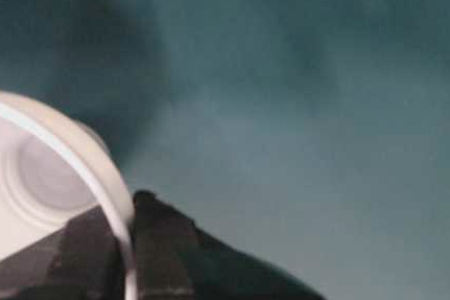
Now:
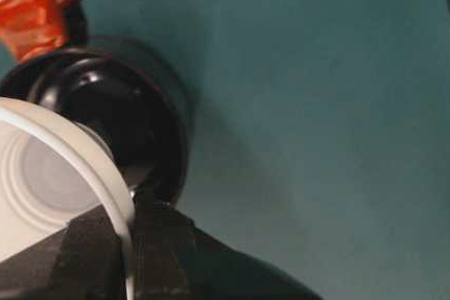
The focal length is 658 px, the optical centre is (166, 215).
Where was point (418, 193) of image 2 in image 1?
[359, 6]
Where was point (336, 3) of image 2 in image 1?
out of view
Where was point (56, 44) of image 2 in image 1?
out of view
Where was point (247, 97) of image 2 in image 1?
out of view
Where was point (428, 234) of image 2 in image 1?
[385, 72]
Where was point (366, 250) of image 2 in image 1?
[294, 108]
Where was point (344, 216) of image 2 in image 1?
[251, 57]
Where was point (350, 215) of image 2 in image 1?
[260, 55]
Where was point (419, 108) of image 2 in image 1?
out of view
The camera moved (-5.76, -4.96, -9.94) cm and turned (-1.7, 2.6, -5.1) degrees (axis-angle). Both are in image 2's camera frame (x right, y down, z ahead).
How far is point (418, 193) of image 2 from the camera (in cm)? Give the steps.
Same point in image 1: (359, 6)
Lens distortion: small
Corrected for the turn = (359, 6) rotated by (1.7, -2.6, 5.1) degrees = (347, 4)
Parallax in y = 4 - 193 = -189 px
Pixels from centre = 4 - 215 = -211 px
Depth = (focal length * move down - pixels from centre * move ahead) / parallax = (658 * (-4.96) - (-211) * (-9.94)) / (-189) = (-3263.68 - 2097.34) / (-189) = -5361.02 / (-189) = 28.4 cm
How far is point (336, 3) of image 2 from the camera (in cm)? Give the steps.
Same point in image 1: out of view, so can't triangulate
Depth by eye: about 25.8 cm
